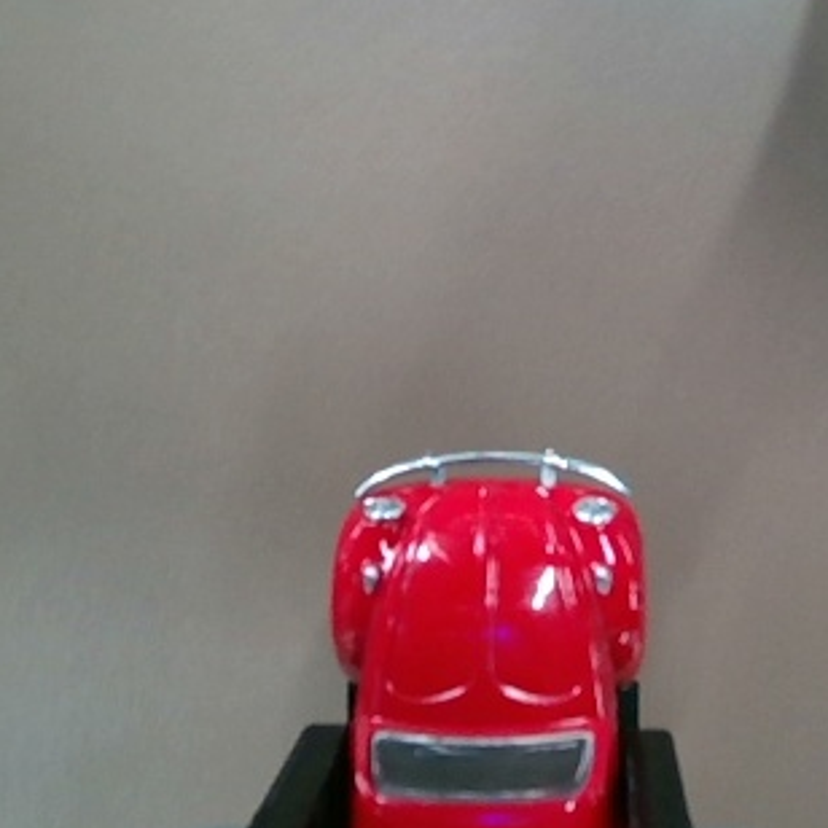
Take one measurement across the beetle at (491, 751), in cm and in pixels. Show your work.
Actual size: about 3.5 cm
Endpoints: (350, 751), (619, 751)
Size in pixels = 619 - 350 = 269 px
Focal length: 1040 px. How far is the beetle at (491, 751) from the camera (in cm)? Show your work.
Depth = focal length * actual size / size in pixels = 1040 * 3.5 / 269 = 13.5 cm
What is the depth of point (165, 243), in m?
0.203
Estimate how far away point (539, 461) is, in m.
0.206
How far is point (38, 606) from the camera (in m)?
0.201
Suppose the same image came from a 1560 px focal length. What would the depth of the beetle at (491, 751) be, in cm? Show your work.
Depth = focal length * actual size / size in pixels = 1560 * 3.5 / 269 = 20.3 cm
